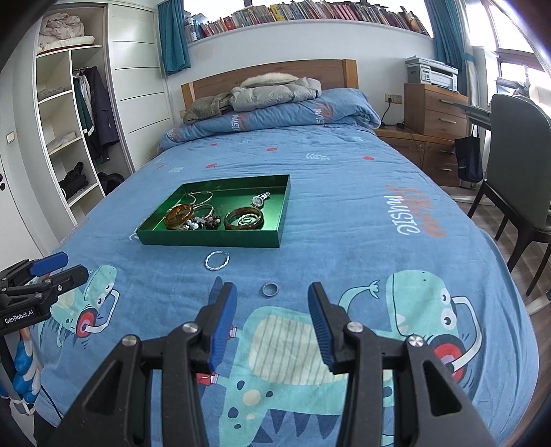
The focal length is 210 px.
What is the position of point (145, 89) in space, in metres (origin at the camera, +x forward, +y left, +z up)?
(1.302, 1.126, 1.260)

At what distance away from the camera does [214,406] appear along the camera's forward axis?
0.16 metres

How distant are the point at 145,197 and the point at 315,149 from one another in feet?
2.10

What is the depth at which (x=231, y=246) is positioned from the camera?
0.35 m

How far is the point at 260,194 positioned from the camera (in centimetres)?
45.8

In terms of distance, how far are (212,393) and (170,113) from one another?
229.1cm

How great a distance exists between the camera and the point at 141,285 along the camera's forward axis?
0.30 metres

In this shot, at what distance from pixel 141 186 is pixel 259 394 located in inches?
33.47

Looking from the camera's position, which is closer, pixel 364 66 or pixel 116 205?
pixel 116 205

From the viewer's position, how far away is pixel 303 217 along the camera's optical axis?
1.284 ft

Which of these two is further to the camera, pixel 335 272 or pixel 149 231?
pixel 149 231

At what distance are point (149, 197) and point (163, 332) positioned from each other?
51.7 cm

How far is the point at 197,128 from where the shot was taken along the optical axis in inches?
51.04

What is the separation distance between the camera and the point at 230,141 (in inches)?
42.54

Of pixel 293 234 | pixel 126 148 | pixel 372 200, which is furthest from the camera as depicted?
pixel 126 148

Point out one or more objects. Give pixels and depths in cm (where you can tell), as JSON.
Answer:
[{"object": "watch", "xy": [260, 199], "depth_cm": 44.2}, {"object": "grey chair", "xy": [517, 165]}]

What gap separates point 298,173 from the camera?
57.6 cm

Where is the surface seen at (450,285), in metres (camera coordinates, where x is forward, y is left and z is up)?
(0.209, -0.247, -0.076)
